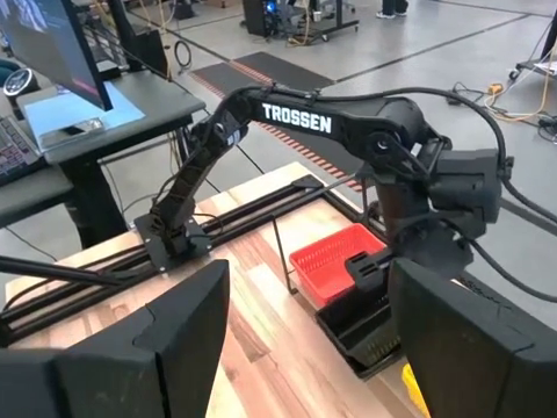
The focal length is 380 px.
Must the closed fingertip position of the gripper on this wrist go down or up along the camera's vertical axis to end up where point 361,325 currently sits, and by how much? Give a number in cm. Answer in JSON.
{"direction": "down", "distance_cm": 17.1}

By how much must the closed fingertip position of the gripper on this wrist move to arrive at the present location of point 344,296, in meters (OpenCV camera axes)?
(0.092, 0.118, 0.475)

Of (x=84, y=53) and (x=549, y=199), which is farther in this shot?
(x=549, y=199)

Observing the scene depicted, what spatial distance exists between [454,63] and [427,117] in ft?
4.382

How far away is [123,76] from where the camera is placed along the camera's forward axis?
143.2cm

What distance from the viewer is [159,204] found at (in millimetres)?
731

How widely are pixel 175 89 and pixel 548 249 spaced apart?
192.9 centimetres

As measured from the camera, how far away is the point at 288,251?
818mm

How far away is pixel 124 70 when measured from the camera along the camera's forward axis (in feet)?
4.820

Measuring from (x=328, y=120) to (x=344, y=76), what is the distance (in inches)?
156.02

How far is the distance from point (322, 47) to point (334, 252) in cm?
489.9

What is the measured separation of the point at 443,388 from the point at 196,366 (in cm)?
5.1

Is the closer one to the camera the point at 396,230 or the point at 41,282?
the point at 396,230

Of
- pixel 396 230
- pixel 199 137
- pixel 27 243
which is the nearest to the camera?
pixel 396 230

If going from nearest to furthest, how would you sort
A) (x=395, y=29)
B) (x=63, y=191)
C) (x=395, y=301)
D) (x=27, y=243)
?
(x=395, y=301) < (x=63, y=191) < (x=27, y=243) < (x=395, y=29)

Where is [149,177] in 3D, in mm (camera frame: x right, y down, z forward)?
(-972, -240, 2800)

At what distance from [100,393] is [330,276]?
66.8cm

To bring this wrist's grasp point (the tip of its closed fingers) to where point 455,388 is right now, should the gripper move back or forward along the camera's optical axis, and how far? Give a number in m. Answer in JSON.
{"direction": "back", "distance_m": 0.036}

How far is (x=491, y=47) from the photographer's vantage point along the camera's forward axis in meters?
4.247

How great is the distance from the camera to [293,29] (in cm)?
551.0

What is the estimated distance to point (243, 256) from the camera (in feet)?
2.712

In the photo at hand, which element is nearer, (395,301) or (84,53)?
(395,301)

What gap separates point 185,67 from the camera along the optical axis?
4.892 meters

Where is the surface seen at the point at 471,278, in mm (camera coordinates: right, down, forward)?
(554, 198, 1064)

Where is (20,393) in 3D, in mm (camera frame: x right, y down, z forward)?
(-24, 17, 34)

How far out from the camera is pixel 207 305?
3.13 inches

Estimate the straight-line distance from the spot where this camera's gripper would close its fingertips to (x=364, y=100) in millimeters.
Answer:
363
